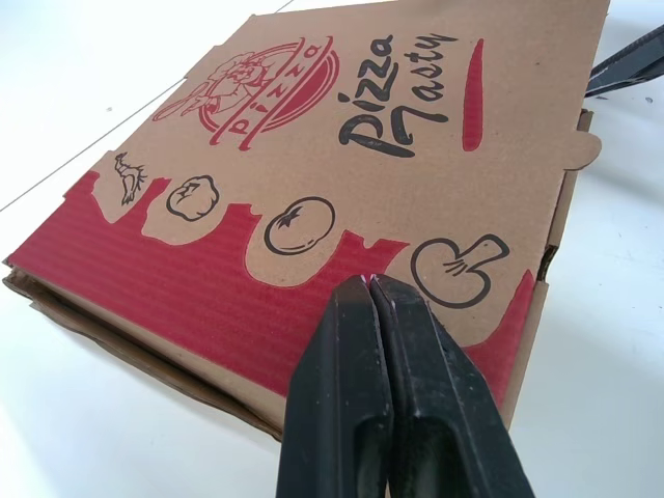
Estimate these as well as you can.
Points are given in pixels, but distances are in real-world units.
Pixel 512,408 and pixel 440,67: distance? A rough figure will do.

12 centimetres

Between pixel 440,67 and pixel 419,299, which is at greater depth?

Pixel 440,67

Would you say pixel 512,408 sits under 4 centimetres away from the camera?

No

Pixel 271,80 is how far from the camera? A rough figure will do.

18 centimetres

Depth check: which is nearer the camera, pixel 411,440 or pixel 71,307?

Pixel 411,440

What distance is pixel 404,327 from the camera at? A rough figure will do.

7 centimetres

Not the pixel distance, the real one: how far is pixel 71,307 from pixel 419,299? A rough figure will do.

14 centimetres

